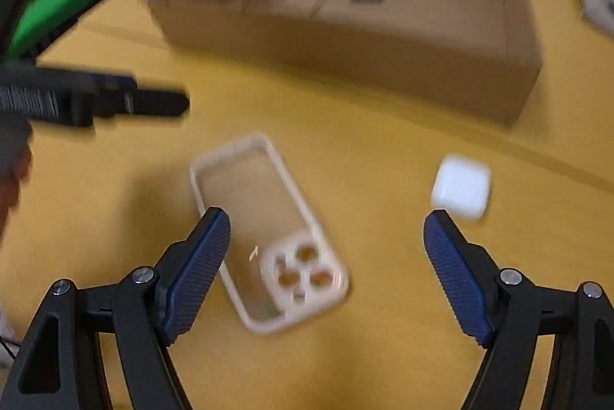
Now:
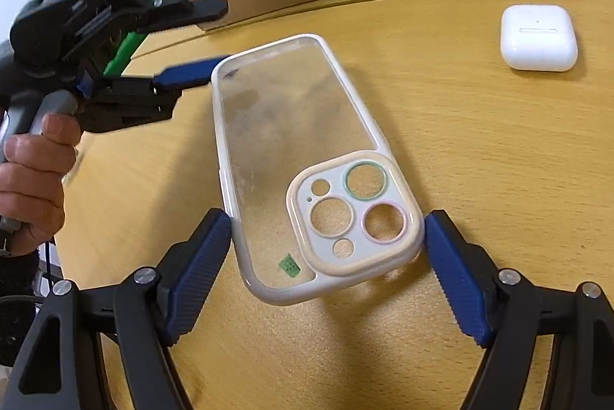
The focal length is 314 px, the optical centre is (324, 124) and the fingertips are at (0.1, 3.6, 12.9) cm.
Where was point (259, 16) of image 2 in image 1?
[225, 56]
